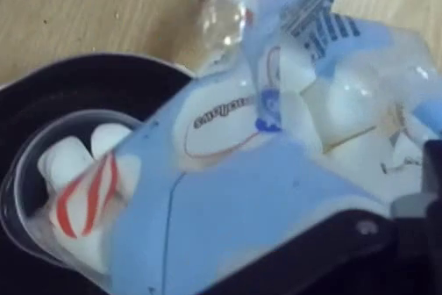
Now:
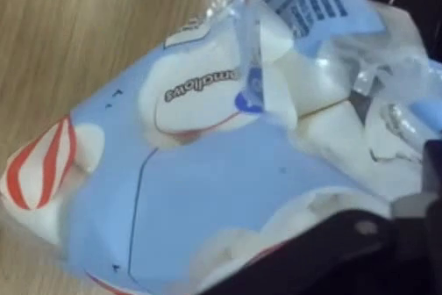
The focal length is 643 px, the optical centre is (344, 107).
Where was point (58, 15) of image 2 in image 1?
out of view
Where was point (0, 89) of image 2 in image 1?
out of view
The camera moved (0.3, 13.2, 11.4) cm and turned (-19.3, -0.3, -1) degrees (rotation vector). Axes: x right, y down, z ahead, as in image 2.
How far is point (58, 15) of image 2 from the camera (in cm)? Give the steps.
In image 1: out of view, so can't triangulate
Depth by eye ≈ 34.6 cm
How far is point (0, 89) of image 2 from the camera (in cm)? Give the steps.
In image 1: out of view, so can't triangulate
Depth by eye ≈ 33.7 cm
